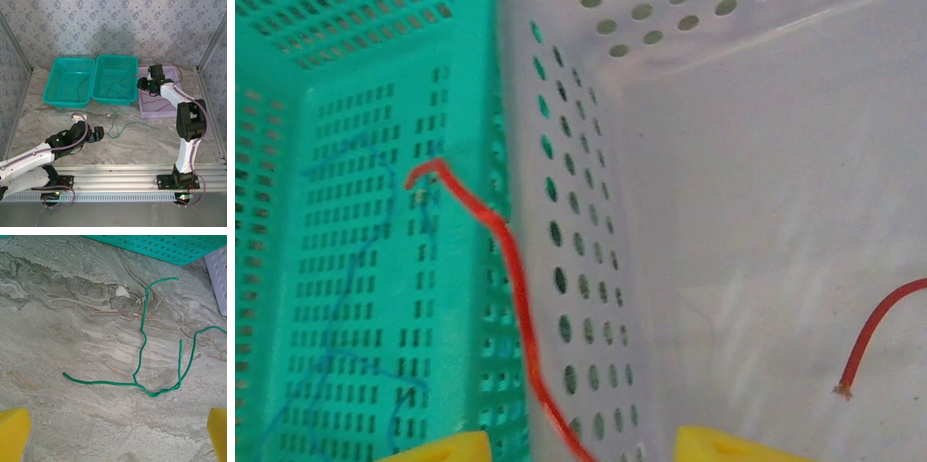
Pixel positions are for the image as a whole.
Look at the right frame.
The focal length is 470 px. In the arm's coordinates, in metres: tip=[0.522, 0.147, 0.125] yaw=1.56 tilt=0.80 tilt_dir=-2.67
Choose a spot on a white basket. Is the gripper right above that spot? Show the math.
White basket: at (766, 167)
Going straight down, the gripper lands at: (690, 421)
Offset right in the image ≈ 0.038 m
Offset up in the image ≈ 0.096 m
Image right, in the arm's axes = (cos(yaw), sin(yaw)) = (cos(1.56), sin(1.56)) = (0.011, 1.000)
Image up, in the arm's axes = (-sin(yaw), cos(yaw)) = (-1.000, 0.011)
Move = offset right · image right + offset up · image up = 0.038 · (0.011, 1.000) + 0.096 · (-1.000, 0.011) = (-0.096, 0.039) m
Target = tip + move = (0.522, 0.147) + (-0.096, 0.039) = (0.426, 0.186) m
Length of the move = √((-0.096)² + 0.039²) = 0.104 m
Lined up (within 0.02 m)? 0.104 ≥ 0.02, so no
